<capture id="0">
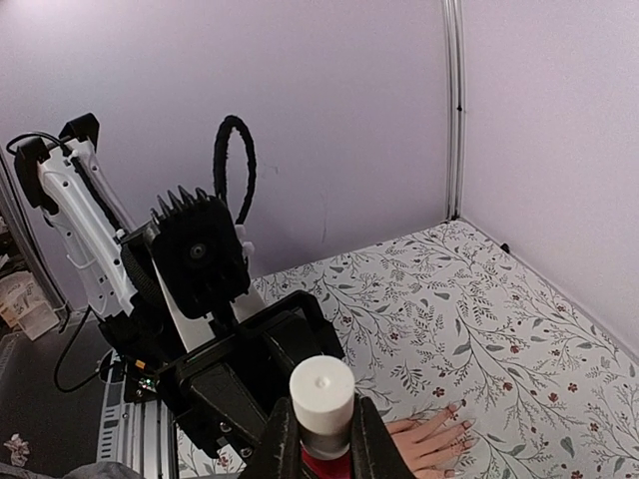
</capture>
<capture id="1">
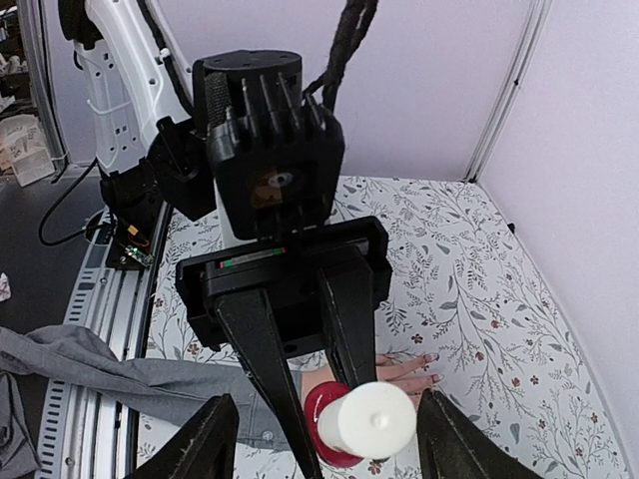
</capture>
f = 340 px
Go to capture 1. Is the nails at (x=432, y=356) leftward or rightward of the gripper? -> Right
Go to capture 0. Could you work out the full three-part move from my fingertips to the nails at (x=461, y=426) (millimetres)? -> Right by 177 mm; down by 281 mm; forward by 160 mm
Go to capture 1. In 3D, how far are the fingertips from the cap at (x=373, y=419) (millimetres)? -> 40 mm
